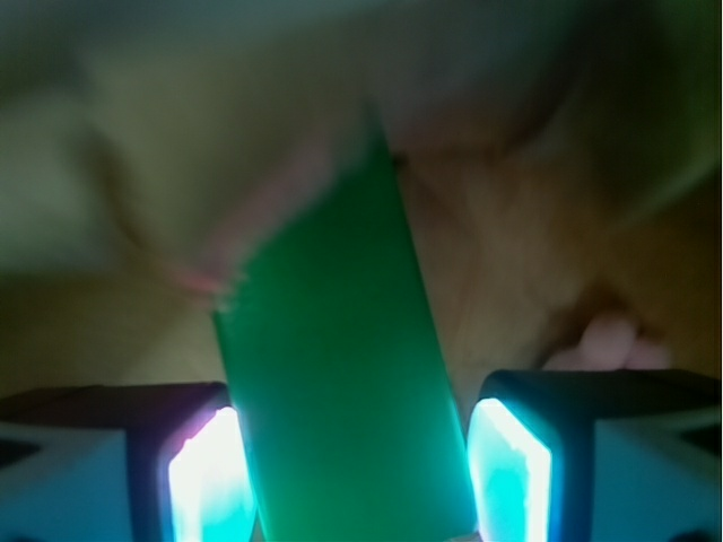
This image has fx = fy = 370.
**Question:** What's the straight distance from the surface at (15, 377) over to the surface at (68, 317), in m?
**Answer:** 0.036 metres

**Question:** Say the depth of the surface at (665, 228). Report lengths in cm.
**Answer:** 13.5 centimetres

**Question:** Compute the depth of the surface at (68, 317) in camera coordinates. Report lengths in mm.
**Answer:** 143 millimetres

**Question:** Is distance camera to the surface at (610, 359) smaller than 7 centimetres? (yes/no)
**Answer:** no

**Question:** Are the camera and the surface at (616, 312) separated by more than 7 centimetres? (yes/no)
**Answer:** yes

